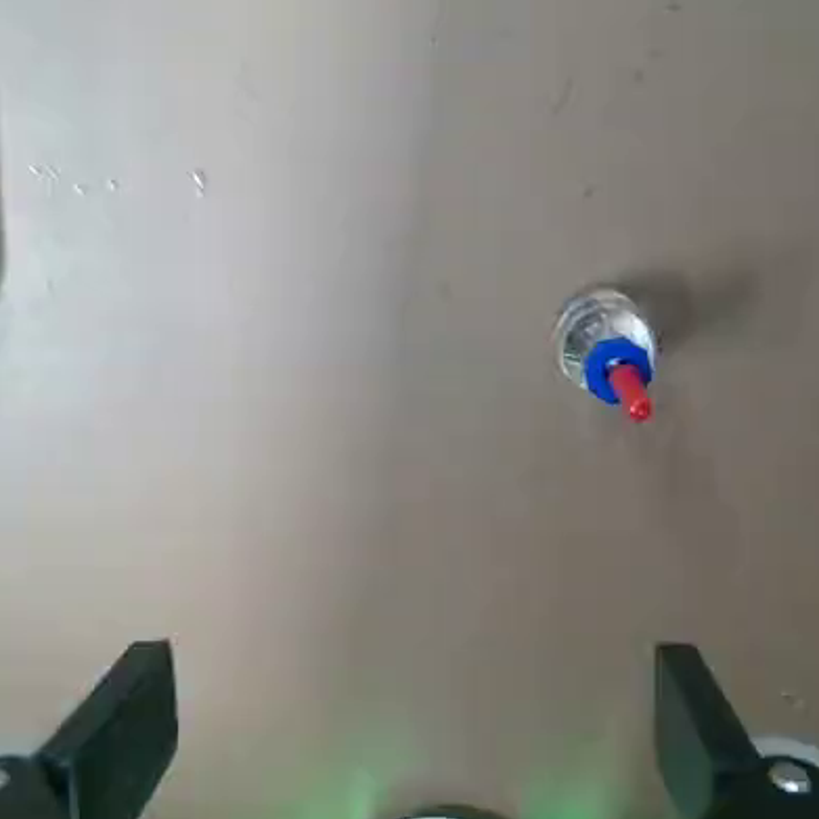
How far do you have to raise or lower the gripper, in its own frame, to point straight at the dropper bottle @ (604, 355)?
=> up by 0.029m
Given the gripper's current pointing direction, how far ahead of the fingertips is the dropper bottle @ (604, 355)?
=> 0.281m
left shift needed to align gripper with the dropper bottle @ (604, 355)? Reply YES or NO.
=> NO
